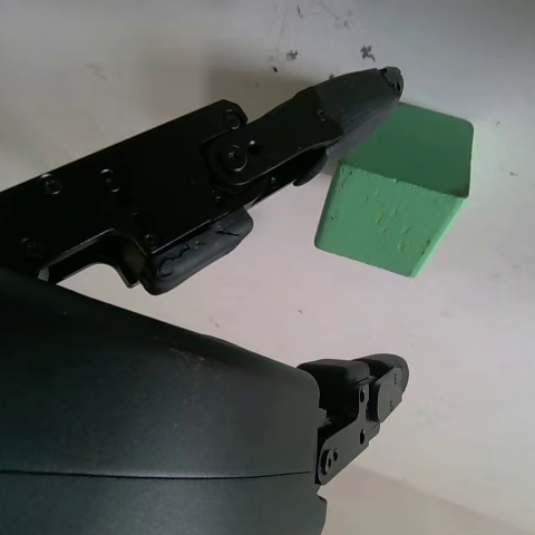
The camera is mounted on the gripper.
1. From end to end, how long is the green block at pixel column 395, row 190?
66 millimeters
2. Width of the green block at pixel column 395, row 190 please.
46 millimeters
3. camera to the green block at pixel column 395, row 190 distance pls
158 millimeters
